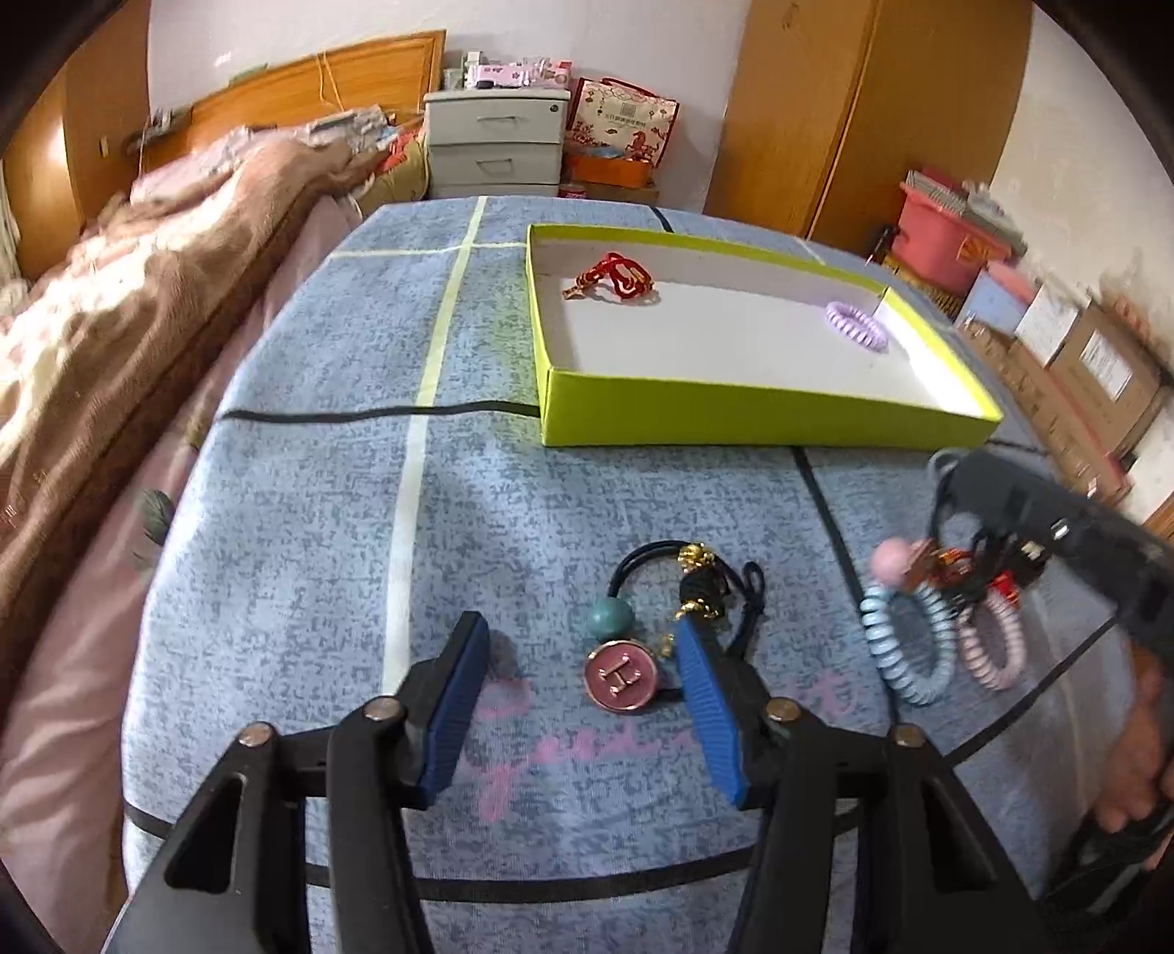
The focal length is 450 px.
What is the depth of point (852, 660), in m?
0.126
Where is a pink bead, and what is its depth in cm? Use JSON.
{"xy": [890, 558], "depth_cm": 10.1}
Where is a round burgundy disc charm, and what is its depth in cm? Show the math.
Location: (621, 671)
Edge pixels: (584, 676), (657, 676)
Size in the image = 657 - 584 = 73 px
Actual size: about 1.9 cm
Depth = focal length * actual size / size in the image = 450 * 1.9 / 73 = 11.7 cm
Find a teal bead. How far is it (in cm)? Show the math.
Location: (609, 617)
Edge pixels: (590, 631), (629, 605)
Size in the image = sqrt((629 - 590)^2 + (631 - 605)^2) = 47 px
Actual size: about 1.3 cm
Depth = focal length * actual size / size in the image = 450 * 1.3 / 47 = 12.4 cm
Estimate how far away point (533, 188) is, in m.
1.073
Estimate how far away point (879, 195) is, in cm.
73.7
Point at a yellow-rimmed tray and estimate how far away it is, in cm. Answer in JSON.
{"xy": [731, 352], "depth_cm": 21.6}
